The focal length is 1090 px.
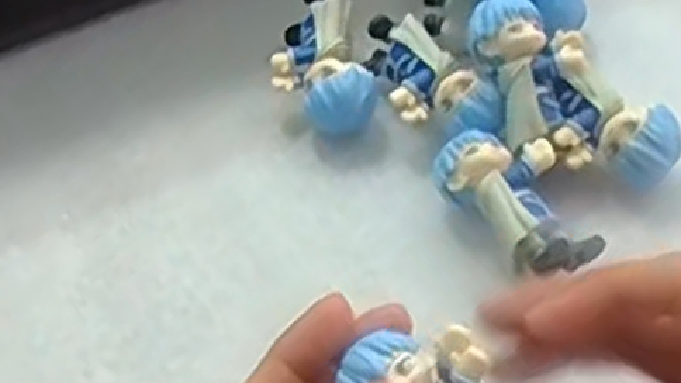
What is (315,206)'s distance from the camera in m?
0.398

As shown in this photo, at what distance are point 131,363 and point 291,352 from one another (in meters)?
0.092

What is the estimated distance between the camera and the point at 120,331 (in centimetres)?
36.8

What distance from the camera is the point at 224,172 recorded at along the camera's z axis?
0.410m

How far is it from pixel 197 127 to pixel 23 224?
0.076 metres

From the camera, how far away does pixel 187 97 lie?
43.7cm

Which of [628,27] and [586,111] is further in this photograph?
[628,27]

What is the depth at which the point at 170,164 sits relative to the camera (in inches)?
16.34

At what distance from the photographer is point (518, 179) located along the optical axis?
0.362 metres

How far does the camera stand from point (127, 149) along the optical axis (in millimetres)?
423

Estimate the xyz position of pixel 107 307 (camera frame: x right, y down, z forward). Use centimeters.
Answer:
(-8.1, 4.0, 37.5)

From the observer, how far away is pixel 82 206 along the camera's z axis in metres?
0.406

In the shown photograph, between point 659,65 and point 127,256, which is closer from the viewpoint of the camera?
point 127,256

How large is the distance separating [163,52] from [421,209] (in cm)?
14.0

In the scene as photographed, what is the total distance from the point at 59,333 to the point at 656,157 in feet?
0.696

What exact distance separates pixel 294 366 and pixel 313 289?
3.36 inches

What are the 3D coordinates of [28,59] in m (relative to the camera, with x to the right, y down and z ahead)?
(-0.133, -0.056, 0.460)

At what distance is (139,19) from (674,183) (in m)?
0.234

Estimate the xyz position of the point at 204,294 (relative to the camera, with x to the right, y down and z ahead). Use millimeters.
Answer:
(-47, 36, 375)

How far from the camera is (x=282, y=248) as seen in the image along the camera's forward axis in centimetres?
38.6

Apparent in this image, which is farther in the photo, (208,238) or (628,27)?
(628,27)
